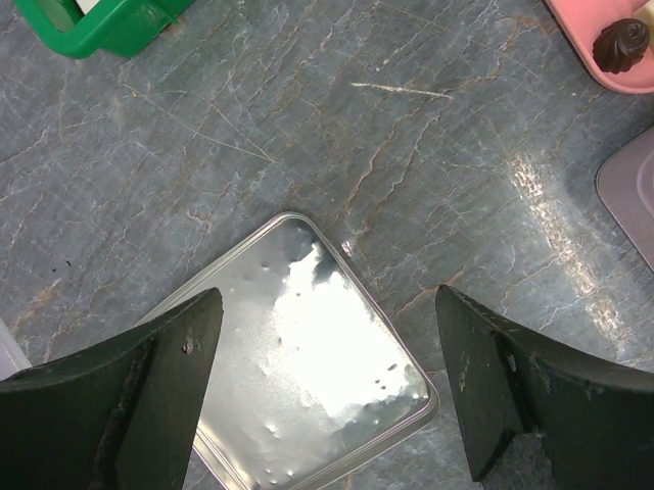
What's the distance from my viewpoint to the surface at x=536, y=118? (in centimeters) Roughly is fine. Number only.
26
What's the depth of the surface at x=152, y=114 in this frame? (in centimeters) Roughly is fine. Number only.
29
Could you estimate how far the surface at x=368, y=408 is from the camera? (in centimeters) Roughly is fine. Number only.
30
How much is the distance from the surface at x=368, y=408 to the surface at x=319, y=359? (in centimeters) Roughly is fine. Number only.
5
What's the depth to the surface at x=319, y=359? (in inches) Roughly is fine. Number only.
12
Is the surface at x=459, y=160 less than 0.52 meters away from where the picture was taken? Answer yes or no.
Yes.
